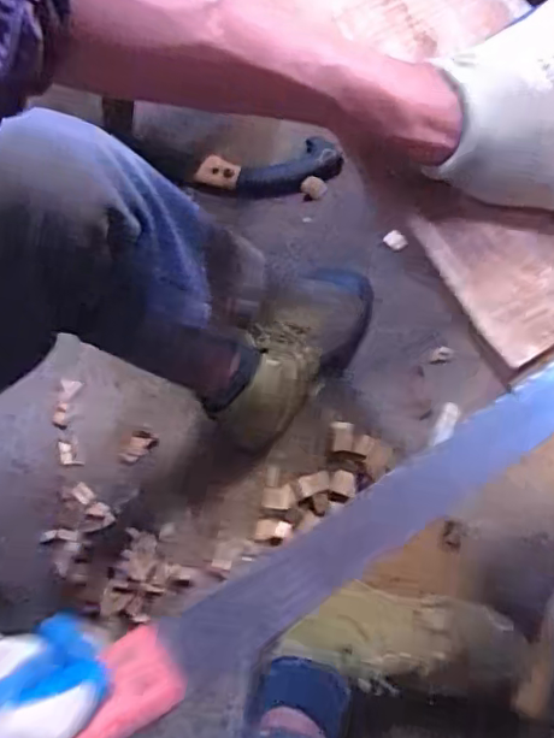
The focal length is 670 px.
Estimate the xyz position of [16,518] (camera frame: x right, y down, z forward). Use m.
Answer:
(-0.301, 0.168, 0.851)

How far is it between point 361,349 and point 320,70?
57.9 cm

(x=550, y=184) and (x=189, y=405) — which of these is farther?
(x=189, y=405)

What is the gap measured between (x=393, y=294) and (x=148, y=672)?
25.06 inches

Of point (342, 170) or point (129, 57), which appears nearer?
point (129, 57)

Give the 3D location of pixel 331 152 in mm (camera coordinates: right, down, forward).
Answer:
(79, -309, 920)

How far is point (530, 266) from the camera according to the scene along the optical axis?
0.35 metres

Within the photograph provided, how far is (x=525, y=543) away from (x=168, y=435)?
44.9 centimetres

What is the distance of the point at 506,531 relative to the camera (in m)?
0.80

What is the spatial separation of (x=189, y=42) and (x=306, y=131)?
2.282ft

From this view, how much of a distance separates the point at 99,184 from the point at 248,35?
16.9 centimetres

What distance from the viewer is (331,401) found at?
85.7 centimetres

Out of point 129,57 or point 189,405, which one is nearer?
point 129,57

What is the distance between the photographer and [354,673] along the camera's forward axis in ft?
2.18

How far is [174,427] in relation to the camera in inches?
34.33

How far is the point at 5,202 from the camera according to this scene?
0.43 meters

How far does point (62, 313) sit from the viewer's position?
49.0 cm

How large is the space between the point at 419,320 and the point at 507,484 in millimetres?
229

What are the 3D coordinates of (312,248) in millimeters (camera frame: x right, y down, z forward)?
(51, -170, 910)

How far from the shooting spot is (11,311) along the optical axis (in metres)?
0.48

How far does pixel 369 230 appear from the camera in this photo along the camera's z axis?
907 mm
